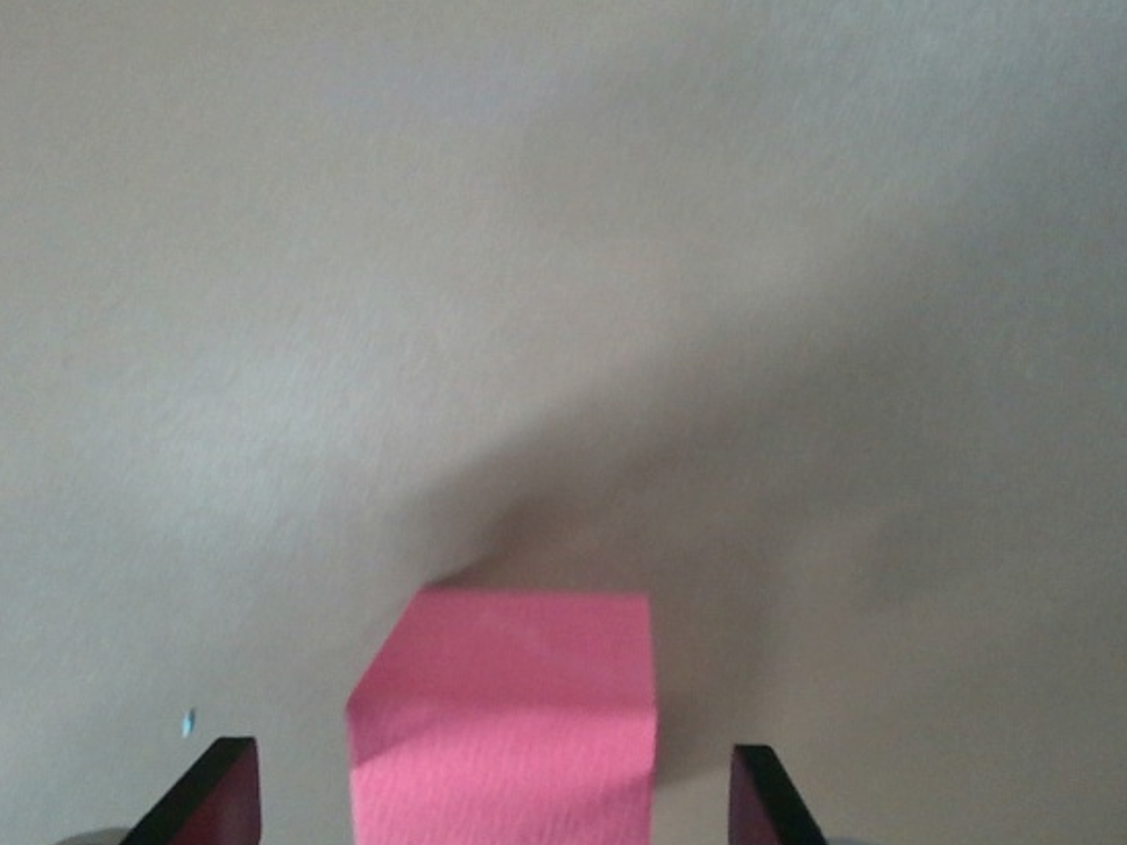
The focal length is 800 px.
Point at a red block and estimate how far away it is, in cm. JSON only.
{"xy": [501, 794], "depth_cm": 15.6}
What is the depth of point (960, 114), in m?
0.17
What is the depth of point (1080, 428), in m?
0.19
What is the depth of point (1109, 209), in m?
0.17
